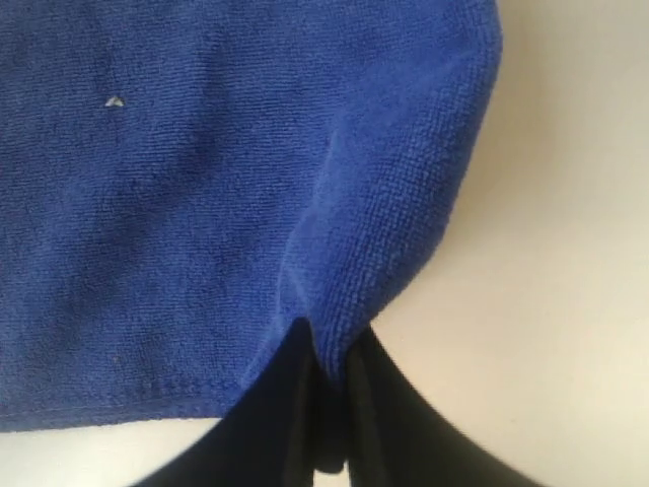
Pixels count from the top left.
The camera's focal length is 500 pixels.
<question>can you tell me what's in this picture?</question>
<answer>a dark gripper is pinching the edge of a blue towel that's lying on a pale surface.</answer>
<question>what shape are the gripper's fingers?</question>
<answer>they're dark and angled, slanting in toward each other where they meet the fabric.</answer>
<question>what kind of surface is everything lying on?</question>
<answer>a plain, pale surface</answer>
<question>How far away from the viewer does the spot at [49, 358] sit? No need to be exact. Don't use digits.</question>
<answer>seventeen centimetres</answer>
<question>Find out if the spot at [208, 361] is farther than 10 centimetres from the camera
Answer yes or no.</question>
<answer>yes</answer>
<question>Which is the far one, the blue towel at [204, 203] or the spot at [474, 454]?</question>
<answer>the blue towel at [204, 203]</answer>
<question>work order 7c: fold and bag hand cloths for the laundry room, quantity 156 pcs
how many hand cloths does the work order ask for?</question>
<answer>156 pcs</answer>
